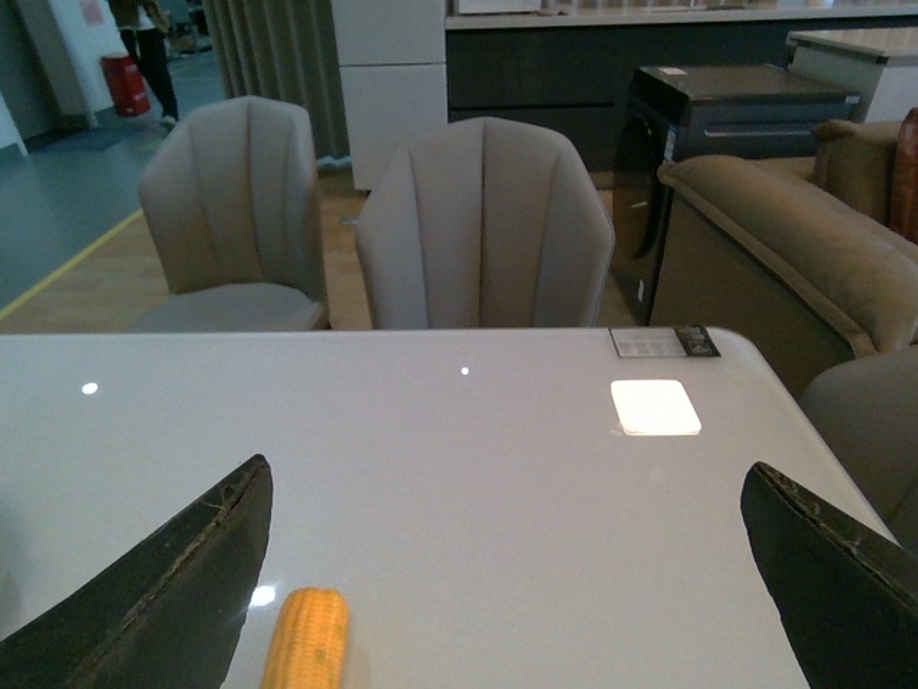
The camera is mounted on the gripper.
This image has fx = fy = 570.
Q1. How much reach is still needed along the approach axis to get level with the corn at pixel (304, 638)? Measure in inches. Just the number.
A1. 6.2

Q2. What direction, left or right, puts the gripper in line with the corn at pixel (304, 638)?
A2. left

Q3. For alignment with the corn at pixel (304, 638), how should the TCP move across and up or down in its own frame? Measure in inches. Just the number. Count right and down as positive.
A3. -4.4, 11.4

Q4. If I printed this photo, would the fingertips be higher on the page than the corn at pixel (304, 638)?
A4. yes

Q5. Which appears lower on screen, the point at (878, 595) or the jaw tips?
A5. the point at (878, 595)

